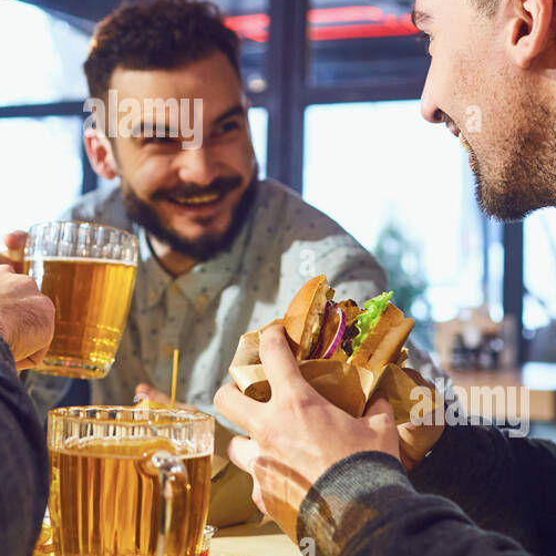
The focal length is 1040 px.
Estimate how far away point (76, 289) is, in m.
1.307
